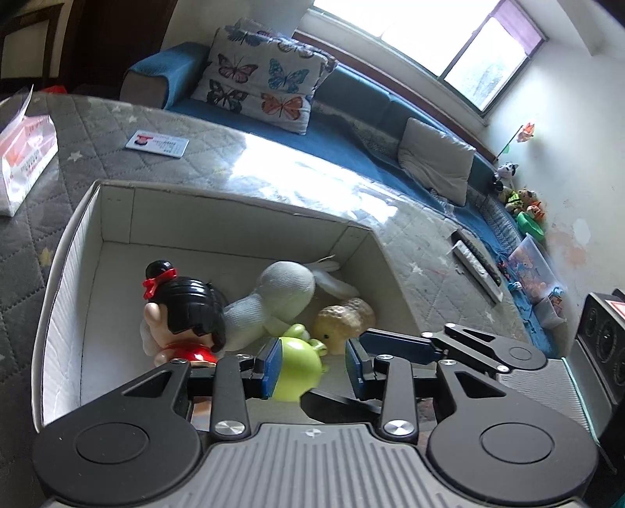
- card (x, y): (156, 143)
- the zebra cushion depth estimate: Zebra cushion not visible
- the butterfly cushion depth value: 1.182 meters
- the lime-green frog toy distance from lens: 0.189 meters
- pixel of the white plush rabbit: (274, 297)
